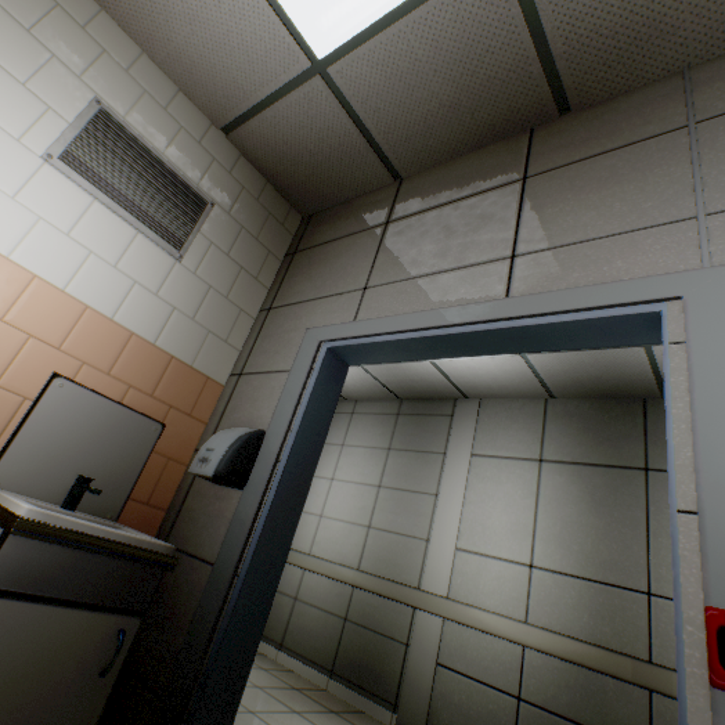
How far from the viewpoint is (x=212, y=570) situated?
6.50ft

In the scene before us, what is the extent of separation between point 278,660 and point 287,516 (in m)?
4.23

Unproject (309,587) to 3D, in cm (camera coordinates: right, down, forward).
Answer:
(-65, 270, 554)

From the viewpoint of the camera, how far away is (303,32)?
6.87 feet

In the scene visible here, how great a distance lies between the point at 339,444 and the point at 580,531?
325cm

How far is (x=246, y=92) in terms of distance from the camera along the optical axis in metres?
2.48

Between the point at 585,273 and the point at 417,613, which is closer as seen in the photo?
the point at 585,273

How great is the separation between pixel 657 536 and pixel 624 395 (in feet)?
4.15

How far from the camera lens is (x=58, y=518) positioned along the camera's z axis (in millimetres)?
1528

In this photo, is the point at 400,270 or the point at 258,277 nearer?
the point at 400,270

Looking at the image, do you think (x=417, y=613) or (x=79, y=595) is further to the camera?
(x=417, y=613)

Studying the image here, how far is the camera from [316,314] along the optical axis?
254 cm

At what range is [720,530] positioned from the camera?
106 cm

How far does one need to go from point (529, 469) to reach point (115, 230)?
4241mm

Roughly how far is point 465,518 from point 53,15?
5.06 meters

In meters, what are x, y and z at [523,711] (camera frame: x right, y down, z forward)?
(1.30, 2.80, 3.77)

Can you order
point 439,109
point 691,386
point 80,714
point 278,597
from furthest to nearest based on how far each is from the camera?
1. point 278,597
2. point 439,109
3. point 80,714
4. point 691,386

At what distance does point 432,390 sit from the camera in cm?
556

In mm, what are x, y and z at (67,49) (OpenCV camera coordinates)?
(-1489, -1583, 2124)

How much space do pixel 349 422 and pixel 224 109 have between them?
461 cm

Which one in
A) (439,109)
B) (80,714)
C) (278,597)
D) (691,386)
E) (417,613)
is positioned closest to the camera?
(691,386)

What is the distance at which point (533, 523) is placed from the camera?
439 centimetres

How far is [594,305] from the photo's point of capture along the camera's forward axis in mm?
1520
